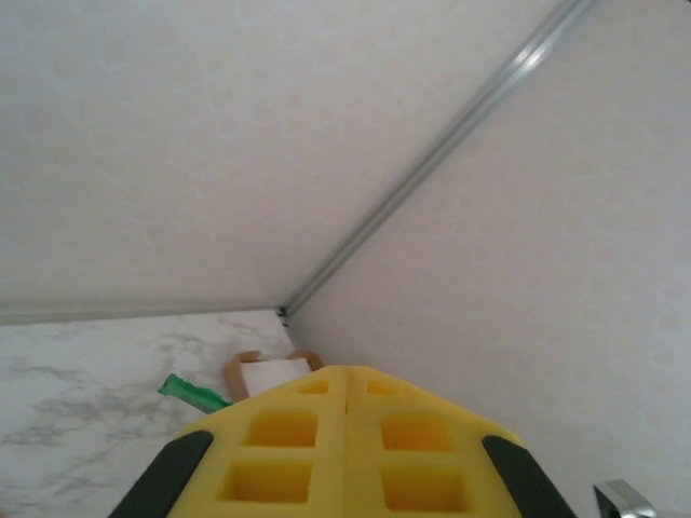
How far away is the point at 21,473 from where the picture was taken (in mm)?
498

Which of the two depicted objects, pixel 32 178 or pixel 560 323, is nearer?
pixel 32 178

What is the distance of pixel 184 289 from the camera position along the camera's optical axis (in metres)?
0.804

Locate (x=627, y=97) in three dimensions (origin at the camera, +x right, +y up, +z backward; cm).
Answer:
(45.2, 25.4, -66.6)

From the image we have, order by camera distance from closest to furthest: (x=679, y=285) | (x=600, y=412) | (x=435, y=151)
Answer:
(x=679, y=285)
(x=600, y=412)
(x=435, y=151)

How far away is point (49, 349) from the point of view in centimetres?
61.3

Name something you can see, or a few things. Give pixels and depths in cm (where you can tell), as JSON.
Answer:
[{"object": "green stick", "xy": [192, 393]}, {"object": "cardboard box", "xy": [268, 372], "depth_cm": 82.5}]

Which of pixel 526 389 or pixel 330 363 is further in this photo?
pixel 330 363

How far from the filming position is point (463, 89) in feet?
2.448

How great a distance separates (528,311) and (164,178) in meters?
0.628

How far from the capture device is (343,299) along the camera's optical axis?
3.261 ft

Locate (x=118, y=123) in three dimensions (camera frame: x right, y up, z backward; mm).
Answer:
(-253, 150, -469)

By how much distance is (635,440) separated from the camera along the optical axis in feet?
2.097

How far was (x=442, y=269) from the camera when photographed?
849 millimetres

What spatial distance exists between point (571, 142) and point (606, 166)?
7.0 centimetres

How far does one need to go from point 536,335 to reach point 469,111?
0.431 m

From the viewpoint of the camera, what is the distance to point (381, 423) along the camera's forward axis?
0.069 m

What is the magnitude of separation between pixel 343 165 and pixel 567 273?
1.389ft
